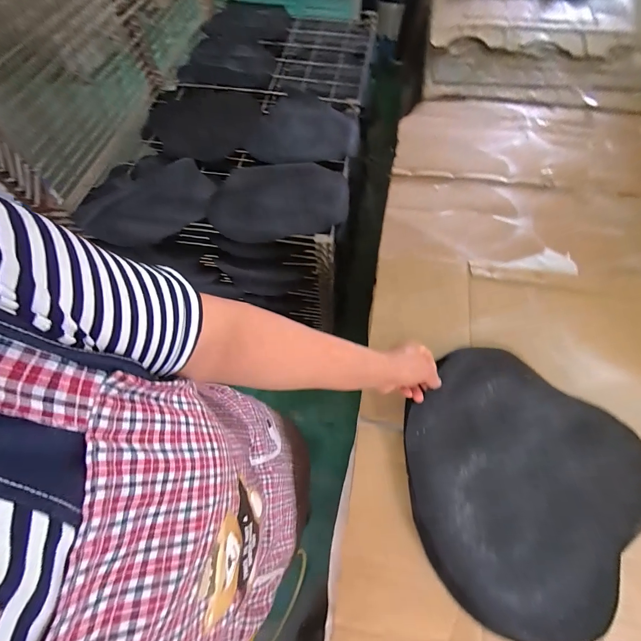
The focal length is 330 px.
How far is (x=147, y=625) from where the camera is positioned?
0.180m

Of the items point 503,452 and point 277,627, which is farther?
point 277,627

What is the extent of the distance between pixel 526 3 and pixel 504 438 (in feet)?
5.116

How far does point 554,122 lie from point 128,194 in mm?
1201

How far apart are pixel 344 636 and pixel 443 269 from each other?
62.0cm

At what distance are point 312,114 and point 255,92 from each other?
21.4 centimetres

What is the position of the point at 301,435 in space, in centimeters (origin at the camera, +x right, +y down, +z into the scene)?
(-7.0, 43.1, 124.3)

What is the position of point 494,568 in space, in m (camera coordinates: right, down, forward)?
(0.227, 0.323, 0.432)

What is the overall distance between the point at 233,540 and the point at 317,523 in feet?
3.127

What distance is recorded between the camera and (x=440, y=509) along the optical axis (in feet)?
1.530

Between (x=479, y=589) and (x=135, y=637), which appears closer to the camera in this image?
(x=135, y=637)

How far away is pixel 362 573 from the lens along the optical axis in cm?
46.0

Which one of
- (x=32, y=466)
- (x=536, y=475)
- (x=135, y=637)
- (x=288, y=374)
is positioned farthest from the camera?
(x=536, y=475)

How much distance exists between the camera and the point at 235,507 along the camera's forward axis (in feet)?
0.983

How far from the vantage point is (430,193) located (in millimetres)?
832

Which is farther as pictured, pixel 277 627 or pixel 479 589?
pixel 277 627

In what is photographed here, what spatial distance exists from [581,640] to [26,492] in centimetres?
61.2

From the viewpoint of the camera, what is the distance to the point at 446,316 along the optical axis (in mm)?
647

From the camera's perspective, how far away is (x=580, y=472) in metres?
0.470

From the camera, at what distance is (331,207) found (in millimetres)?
812

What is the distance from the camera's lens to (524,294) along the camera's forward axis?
64.9cm

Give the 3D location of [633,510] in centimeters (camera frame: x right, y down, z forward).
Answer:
(41.3, 25.1, 43.8)

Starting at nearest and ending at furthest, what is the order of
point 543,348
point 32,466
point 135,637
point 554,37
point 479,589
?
point 32,466, point 135,637, point 479,589, point 543,348, point 554,37
